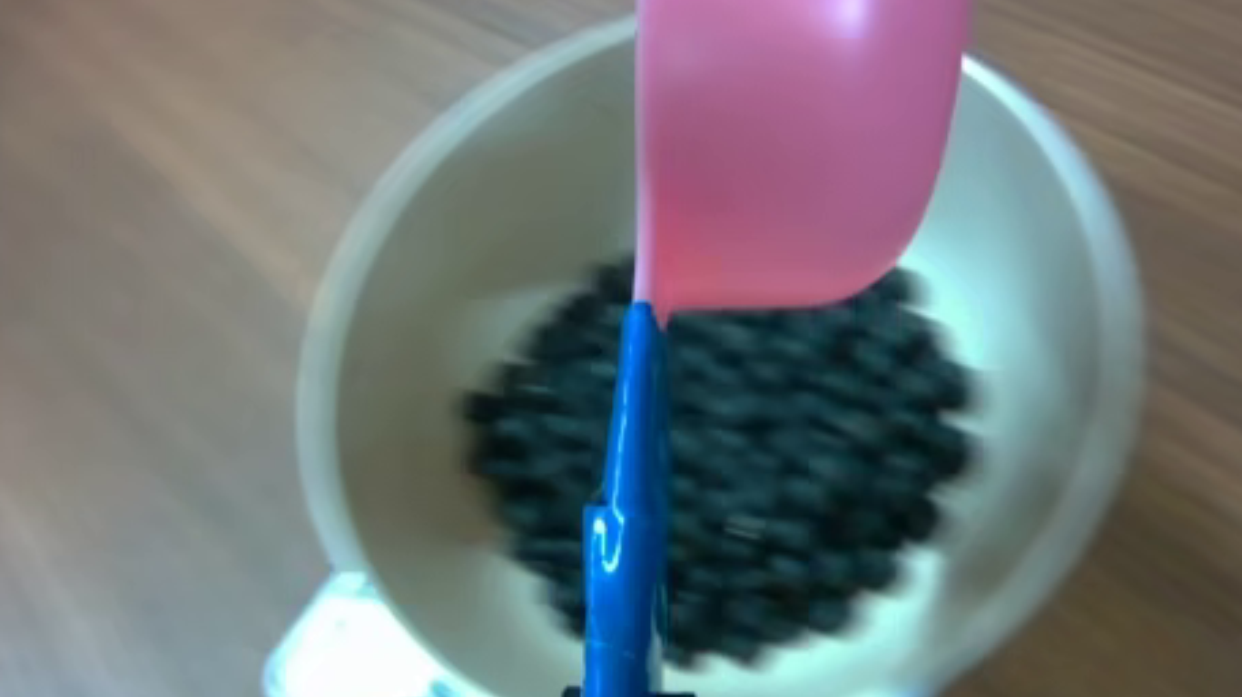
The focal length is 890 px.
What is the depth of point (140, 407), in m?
0.359
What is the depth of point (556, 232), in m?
0.249
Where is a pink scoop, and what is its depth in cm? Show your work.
Position in the image: (802, 44)
Edges: (640, 134), (945, 137)
Size in pixels = sqrt((945 - 640)**2 + (137 - 134)**2) = 305 px
Real size ~ 3.7 cm
Depth = focal length * real size / size in pixels = 890 * 3.7 / 305 = 10.8 cm
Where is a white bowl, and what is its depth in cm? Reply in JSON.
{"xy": [499, 208], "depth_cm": 23.5}
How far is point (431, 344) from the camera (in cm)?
23.3
